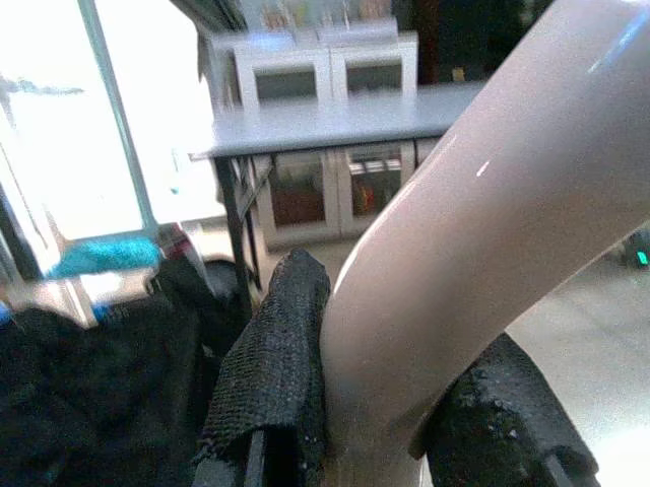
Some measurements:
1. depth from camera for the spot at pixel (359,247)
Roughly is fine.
It's 0.06m away.
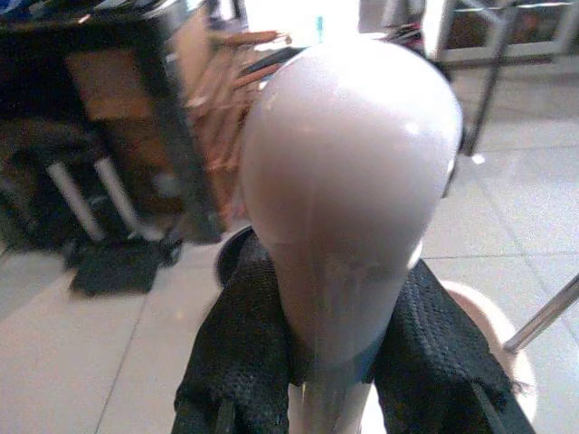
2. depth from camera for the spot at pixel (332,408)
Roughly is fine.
It's 0.08m away.
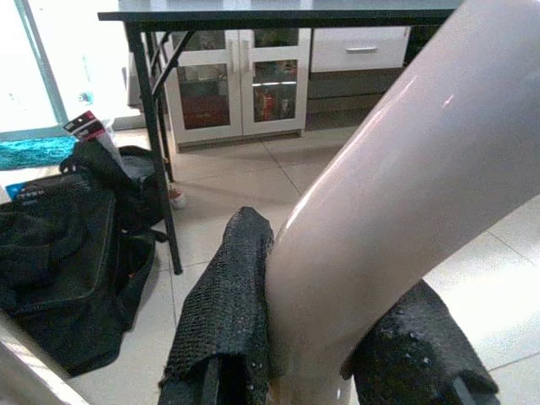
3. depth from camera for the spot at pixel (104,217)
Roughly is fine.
It's 0.85m away.
